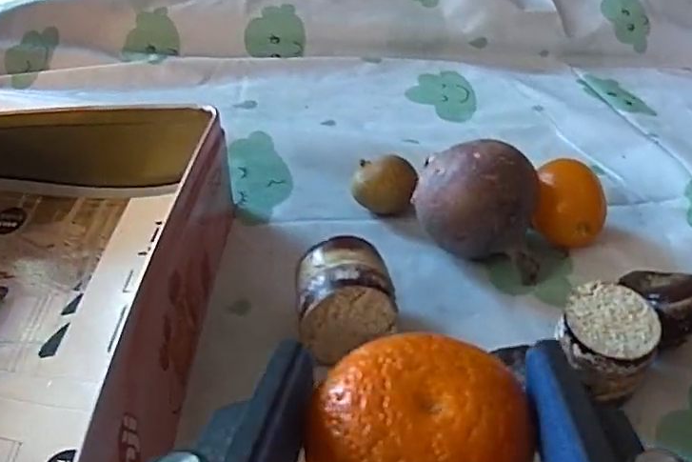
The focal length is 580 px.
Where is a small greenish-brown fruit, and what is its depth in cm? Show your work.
Position in the image: (385, 184)
Edge pixels: (374, 214), (392, 153)
Span in pixels = √((392 − 374)² + (214 − 153)²) = 64 px
True span ≈ 2.7 cm
Distance from the camera = focal length × true span ÷ span in pixels = 580 × 2.7 ÷ 64 = 24.5 cm
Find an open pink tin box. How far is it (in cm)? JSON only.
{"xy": [148, 318], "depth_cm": 14.1}
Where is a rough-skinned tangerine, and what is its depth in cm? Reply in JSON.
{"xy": [421, 442], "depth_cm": 9.3}
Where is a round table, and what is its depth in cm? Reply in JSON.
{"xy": [624, 52], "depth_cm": 43.9}
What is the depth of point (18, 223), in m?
0.223
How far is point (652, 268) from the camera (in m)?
0.234
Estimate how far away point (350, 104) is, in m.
0.344
